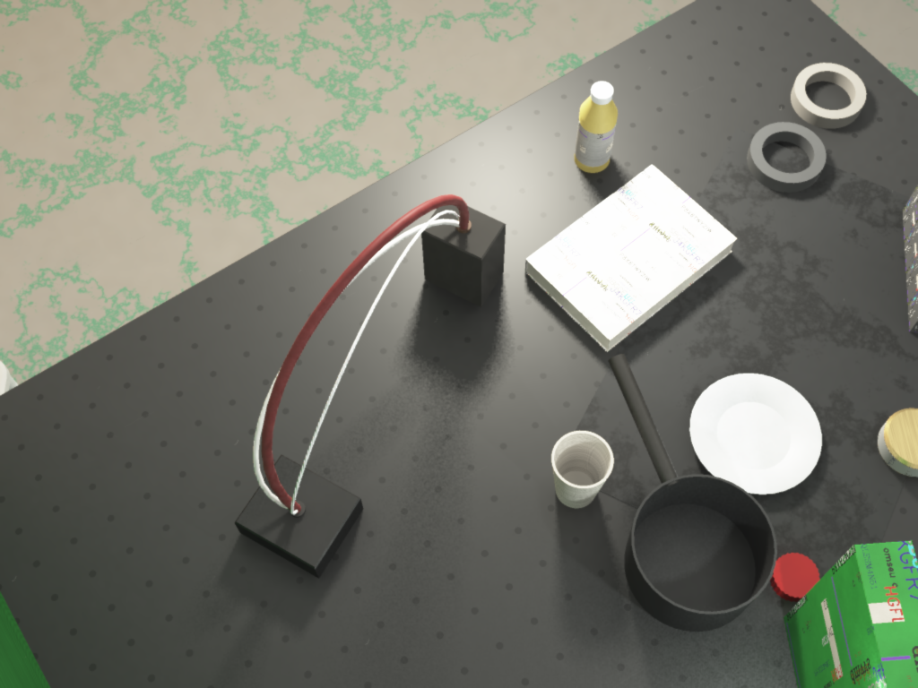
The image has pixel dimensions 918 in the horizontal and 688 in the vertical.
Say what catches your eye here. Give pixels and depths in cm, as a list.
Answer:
- pot [692,537]: 145.6 cm
- cup [580,467]: 148.7 cm

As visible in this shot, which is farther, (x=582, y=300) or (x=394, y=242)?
(x=582, y=300)

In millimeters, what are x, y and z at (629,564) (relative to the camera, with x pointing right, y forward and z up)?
(205, 1392, -266)

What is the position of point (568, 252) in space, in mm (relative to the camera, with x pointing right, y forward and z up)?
(153, 1614, 128)

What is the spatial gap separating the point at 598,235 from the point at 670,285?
0.124 metres

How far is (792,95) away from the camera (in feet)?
5.792

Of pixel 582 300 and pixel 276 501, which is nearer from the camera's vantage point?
pixel 276 501

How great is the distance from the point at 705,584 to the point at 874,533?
229mm

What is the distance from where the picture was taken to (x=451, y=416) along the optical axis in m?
1.540

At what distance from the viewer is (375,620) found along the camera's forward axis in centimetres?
141.7

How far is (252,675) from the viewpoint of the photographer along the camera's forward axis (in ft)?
4.552

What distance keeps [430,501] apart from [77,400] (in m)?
0.497

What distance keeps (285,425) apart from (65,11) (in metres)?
2.026

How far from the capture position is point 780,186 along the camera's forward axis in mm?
1689

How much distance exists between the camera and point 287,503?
139.5 cm

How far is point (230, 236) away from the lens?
2764 mm

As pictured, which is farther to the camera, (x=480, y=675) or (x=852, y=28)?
(x=852, y=28)

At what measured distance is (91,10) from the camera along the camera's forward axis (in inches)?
121.95
